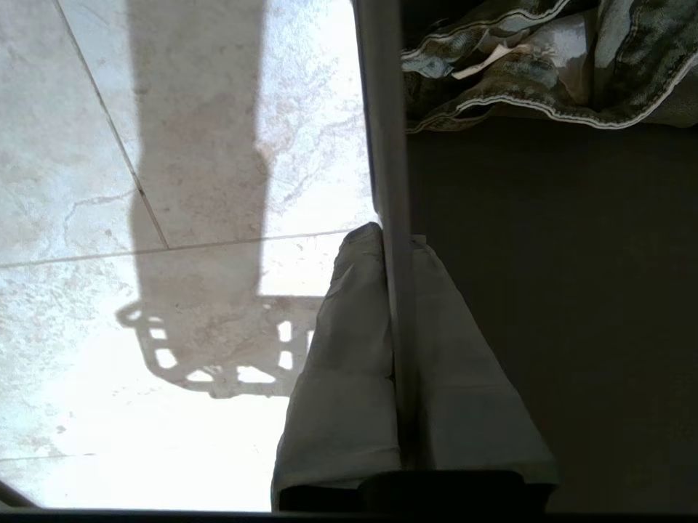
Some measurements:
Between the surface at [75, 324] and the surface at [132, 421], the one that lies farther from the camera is the surface at [132, 421].
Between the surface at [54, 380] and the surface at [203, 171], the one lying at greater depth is the surface at [54, 380].
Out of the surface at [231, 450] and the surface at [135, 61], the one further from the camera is the surface at [231, 450].
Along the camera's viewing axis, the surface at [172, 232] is 428 mm out.
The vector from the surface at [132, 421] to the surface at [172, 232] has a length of 322 mm.
